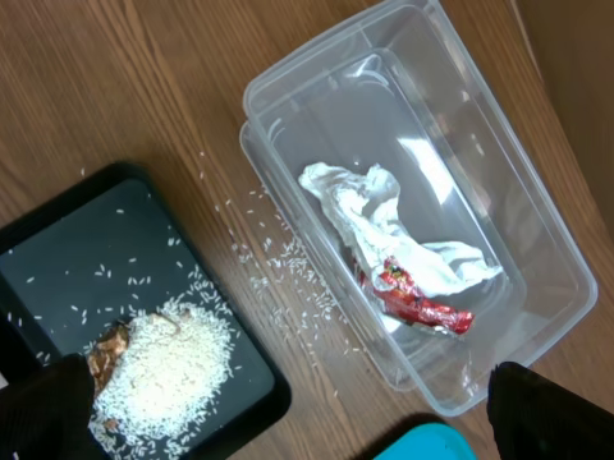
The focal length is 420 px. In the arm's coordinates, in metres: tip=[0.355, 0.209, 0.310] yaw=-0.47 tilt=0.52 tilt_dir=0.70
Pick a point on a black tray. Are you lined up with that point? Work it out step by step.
Black tray: at (23, 275)
Where the gripper would land: (222, 271)
Error right in the picture ≈ -0.176 m
Error up in the picture ≈ -0.002 m
Picture right, in the arm's axes = (cos(yaw), sin(yaw)) = (cos(-0.47), sin(-0.47)) = (0.892, -0.453)
Picture up, in the arm's axes = (-sin(yaw), cos(yaw)) = (0.453, 0.892)
Move = error right * picture right + error up * picture up = -0.176 * (0.892, -0.453) + (-0.002) * (0.453, 0.892) = (-0.158, 0.078) m
Target = tip + move = (0.355, 0.209) + (-0.158, 0.078) = (0.197, 0.287) m
Length of the move = sqrt((-0.158)^2 + 0.078^2) = 0.176 m
Lined up (within 0.02 m)? 0.176 >= 0.02, so no
